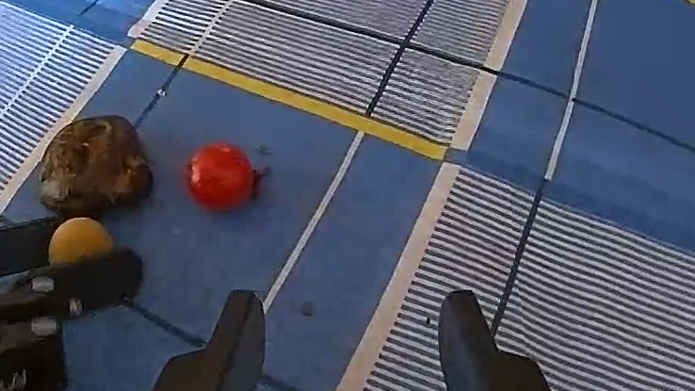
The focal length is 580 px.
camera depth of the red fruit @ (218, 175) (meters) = 0.21
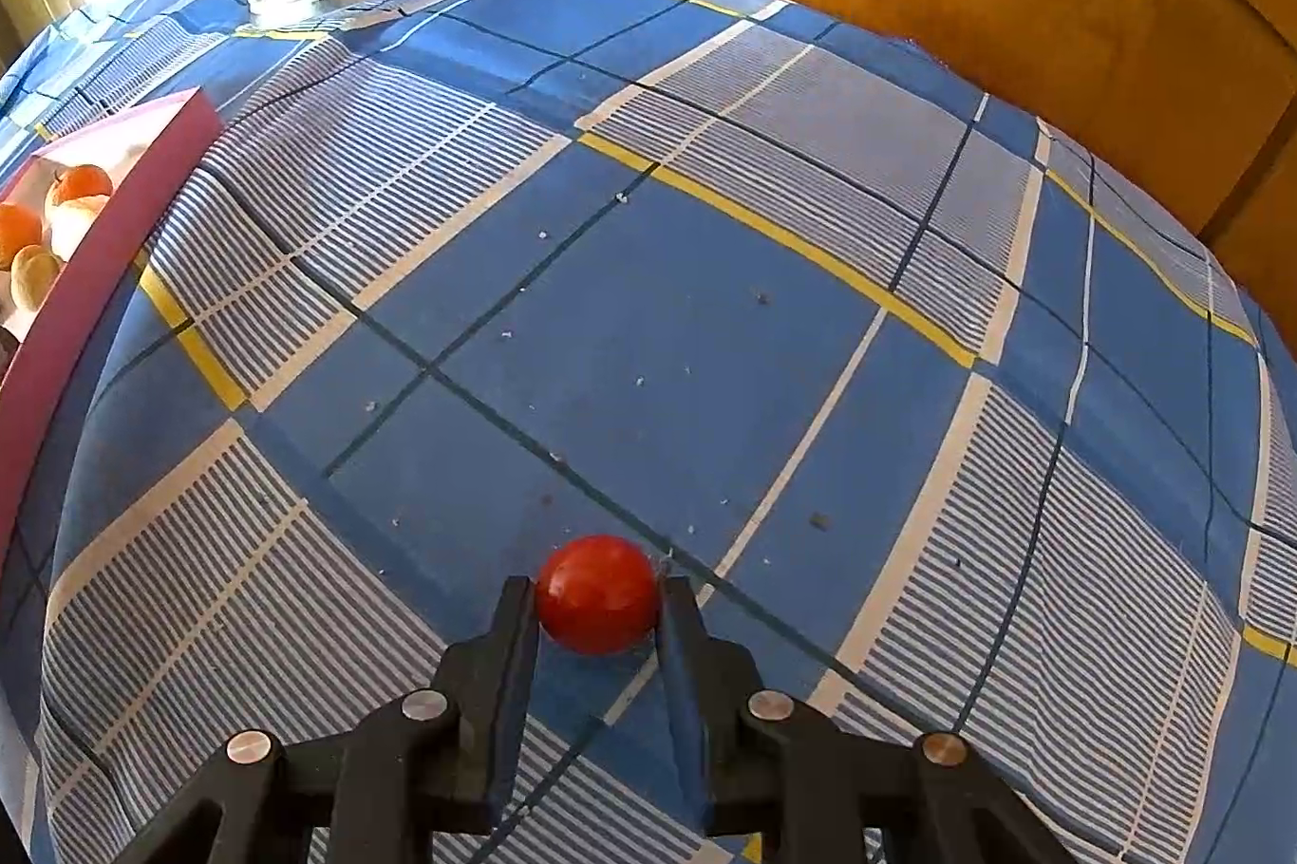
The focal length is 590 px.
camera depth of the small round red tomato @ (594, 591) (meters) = 0.11
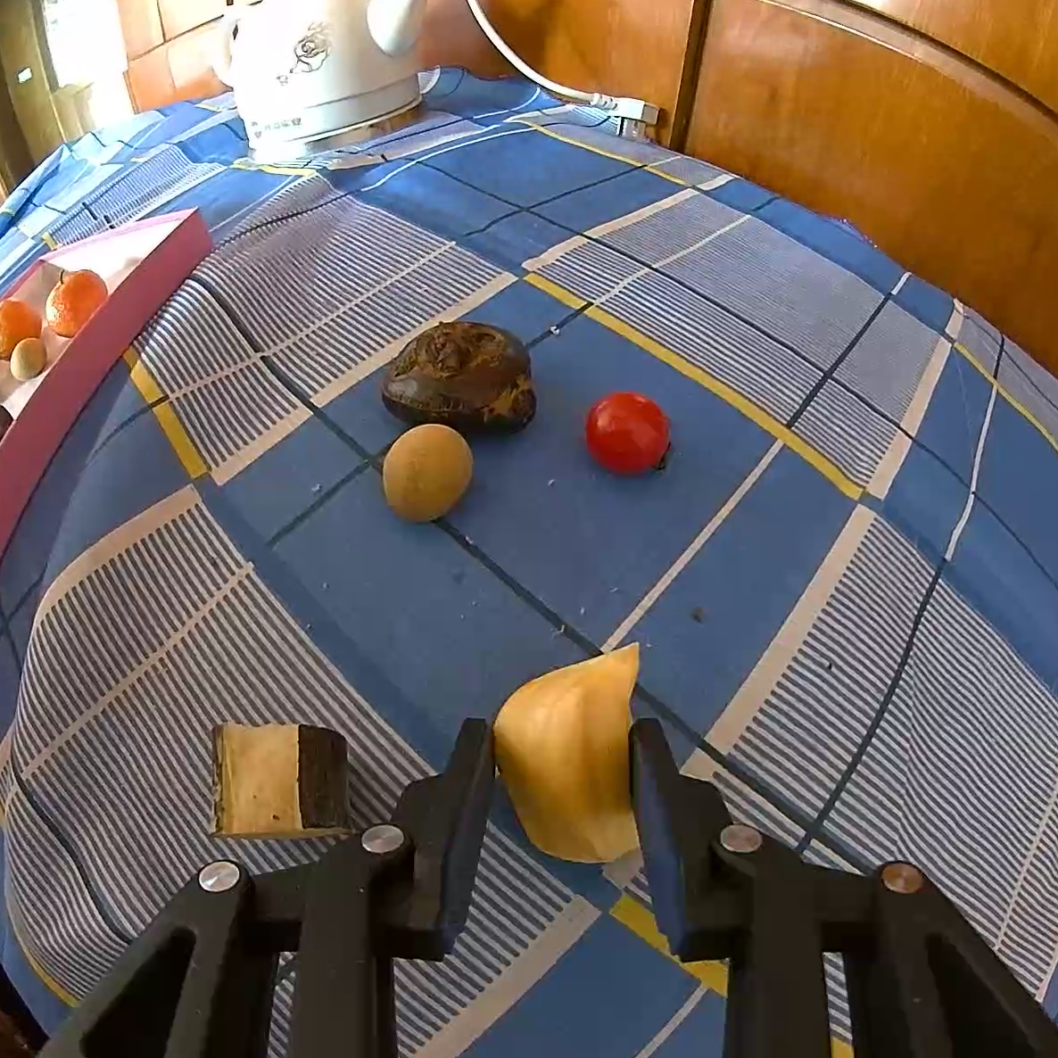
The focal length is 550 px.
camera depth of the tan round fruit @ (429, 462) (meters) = 0.15
